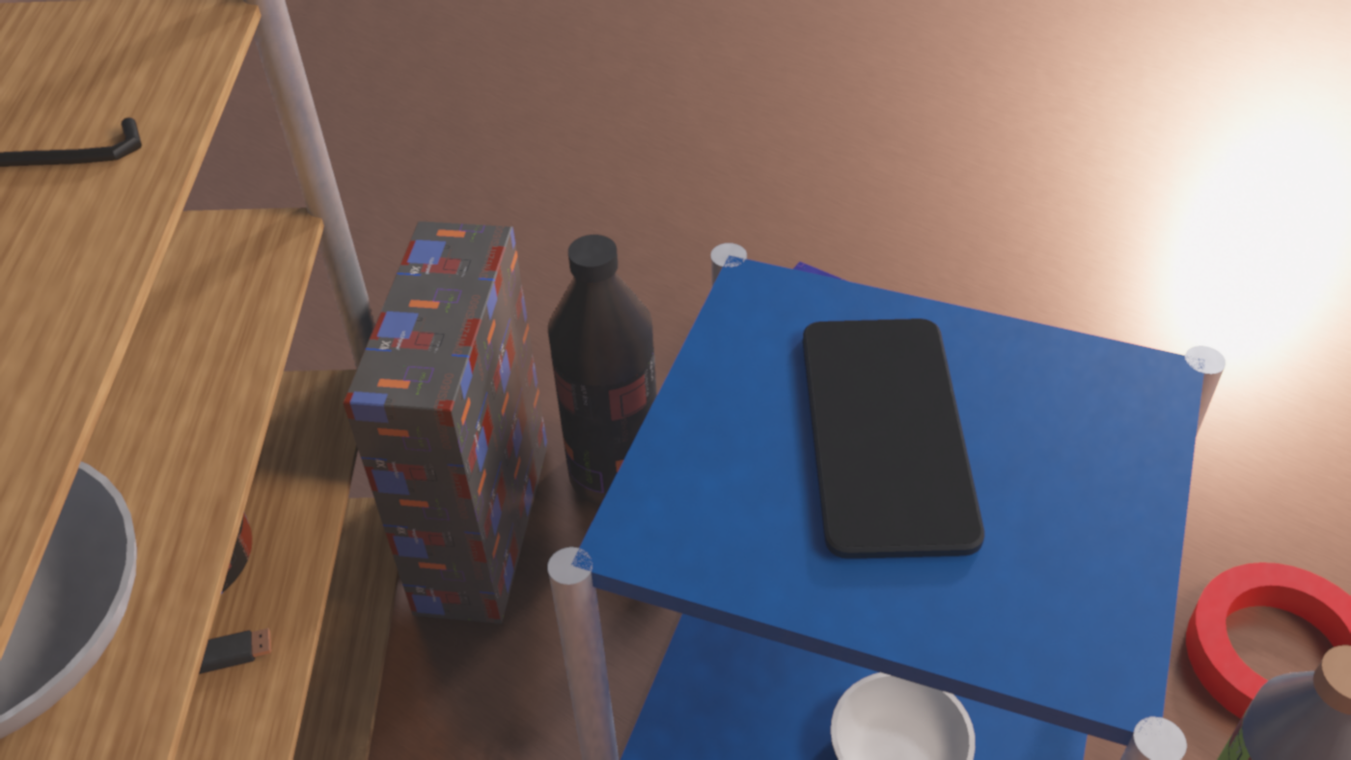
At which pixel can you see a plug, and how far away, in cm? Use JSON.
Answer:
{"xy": [234, 649], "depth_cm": 66.0}

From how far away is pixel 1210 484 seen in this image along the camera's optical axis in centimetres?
89.9

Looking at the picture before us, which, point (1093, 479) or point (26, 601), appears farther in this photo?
point (1093, 479)

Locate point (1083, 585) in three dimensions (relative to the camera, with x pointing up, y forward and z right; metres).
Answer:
(-0.091, 0.559, 0.180)

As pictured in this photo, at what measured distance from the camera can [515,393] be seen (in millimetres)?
830

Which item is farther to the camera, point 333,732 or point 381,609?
point 381,609

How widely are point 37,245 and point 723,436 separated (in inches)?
12.29

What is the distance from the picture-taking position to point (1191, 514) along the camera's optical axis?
88.2cm

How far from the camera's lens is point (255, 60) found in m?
1.315

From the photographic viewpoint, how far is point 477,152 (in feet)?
3.917

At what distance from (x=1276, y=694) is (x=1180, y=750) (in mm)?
168

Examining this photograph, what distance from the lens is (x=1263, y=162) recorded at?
1148 mm

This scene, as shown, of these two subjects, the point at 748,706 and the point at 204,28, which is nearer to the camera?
the point at 204,28

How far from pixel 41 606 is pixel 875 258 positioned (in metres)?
0.723

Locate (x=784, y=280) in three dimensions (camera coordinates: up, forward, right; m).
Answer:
(0.055, 0.702, 0.060)

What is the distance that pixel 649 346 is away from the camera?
0.817 m

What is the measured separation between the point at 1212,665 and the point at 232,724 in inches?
22.37

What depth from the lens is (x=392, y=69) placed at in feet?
4.248
